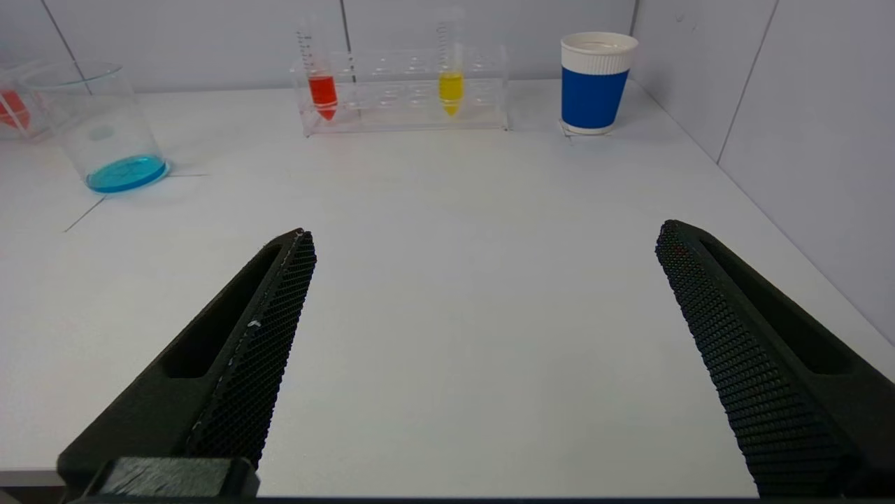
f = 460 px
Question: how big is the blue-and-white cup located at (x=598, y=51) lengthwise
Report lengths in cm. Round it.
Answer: 11 cm.

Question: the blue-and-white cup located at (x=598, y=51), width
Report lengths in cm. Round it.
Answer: 6 cm.

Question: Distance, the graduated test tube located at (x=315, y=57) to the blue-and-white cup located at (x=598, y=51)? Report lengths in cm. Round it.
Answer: 33 cm.

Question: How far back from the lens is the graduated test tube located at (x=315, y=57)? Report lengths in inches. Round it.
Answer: 22 in.

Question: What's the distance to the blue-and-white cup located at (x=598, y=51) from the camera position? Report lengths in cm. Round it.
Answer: 44 cm.

